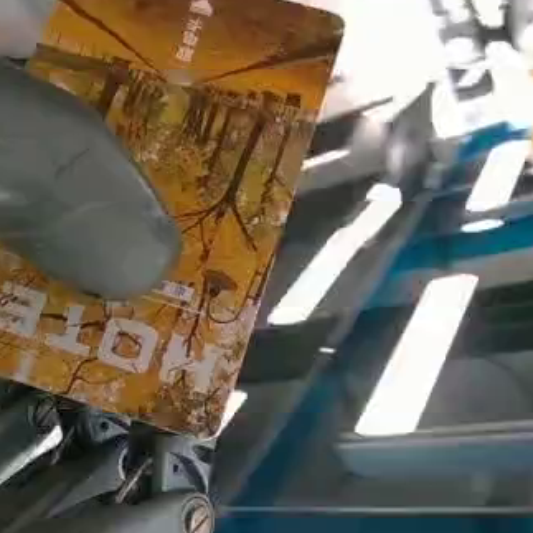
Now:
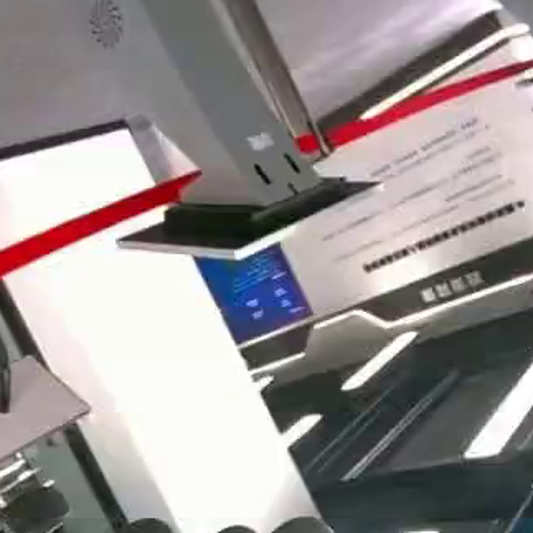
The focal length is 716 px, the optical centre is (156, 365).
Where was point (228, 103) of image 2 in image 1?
out of view
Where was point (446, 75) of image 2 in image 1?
out of view
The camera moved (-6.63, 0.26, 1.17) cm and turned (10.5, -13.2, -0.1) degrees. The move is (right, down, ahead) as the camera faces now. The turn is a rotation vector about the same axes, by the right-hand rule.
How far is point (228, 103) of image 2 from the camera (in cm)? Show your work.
In image 1: out of view, so can't triangulate
Estimated depth ≈ 134.1 cm
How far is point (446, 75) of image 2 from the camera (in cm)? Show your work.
In image 1: out of view, so can't triangulate
Estimated depth ≈ 581.4 cm
